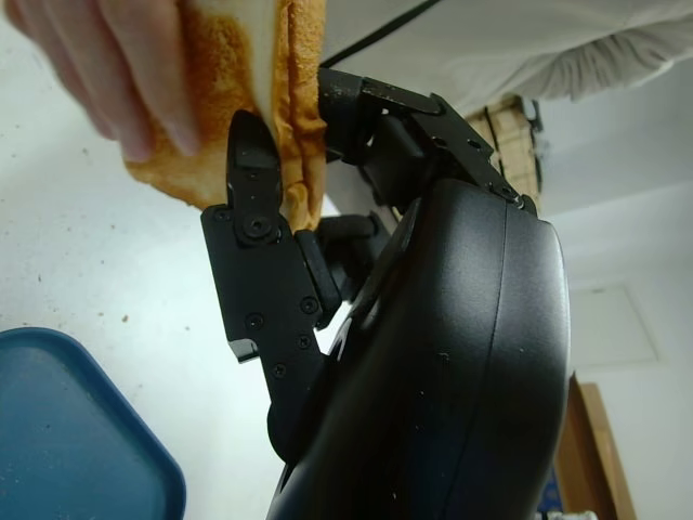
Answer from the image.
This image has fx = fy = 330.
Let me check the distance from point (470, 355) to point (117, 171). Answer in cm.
29.2 cm
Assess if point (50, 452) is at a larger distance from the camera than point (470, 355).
Yes
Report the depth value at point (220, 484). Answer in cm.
27.4 cm
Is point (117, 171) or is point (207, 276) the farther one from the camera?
Point (207, 276)
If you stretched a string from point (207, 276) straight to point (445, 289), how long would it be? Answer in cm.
29.1 cm
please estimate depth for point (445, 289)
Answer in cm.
6.1 cm
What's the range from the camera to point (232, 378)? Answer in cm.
31.1 cm
